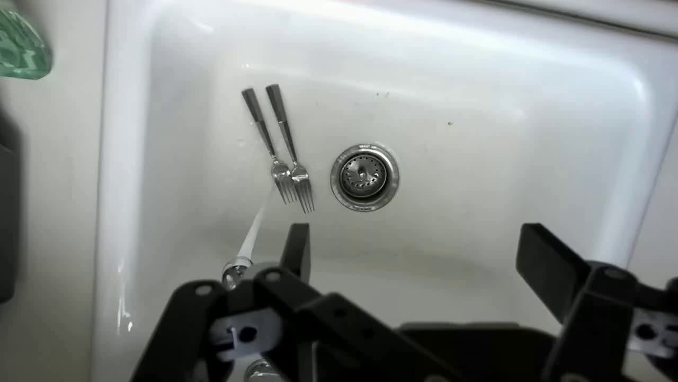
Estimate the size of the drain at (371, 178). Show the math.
True span: about 11.4 cm
Edge pixels: (330, 178), (399, 178)
Span in pixels = 399 - 330 = 69 px
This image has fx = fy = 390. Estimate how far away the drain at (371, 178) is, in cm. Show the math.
Distance = focal length * true span / span in pixels = 390 * 11.4 / 69 = 64.4 cm
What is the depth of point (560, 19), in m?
0.52
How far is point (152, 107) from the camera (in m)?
0.44
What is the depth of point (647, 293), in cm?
11.5
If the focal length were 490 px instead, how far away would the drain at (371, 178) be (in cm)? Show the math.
Distance = focal length * true span / span in pixels = 490 * 11.4 / 69 = 81.0 cm
